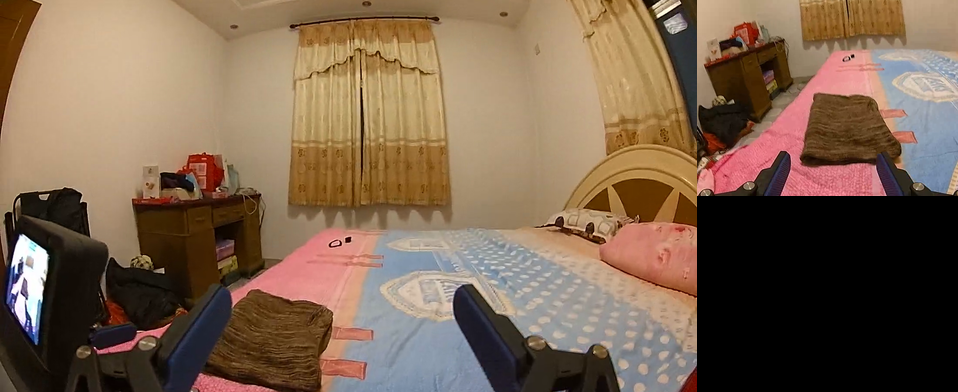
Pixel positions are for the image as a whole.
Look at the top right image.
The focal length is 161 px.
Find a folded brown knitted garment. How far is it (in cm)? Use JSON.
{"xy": [848, 131], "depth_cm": 36.2}
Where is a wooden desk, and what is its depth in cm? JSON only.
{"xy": [747, 78], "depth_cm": 145.5}
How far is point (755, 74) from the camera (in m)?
1.57
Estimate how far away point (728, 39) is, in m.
1.40
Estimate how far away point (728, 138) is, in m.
1.27
